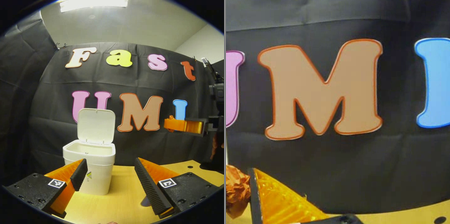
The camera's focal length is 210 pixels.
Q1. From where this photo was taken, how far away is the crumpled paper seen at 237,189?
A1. I'd estimate 11 cm.

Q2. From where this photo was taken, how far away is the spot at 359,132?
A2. I'd estimate 60 cm.

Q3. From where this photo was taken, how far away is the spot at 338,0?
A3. I'd estimate 56 cm.

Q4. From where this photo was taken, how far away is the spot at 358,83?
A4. I'd estimate 58 cm.

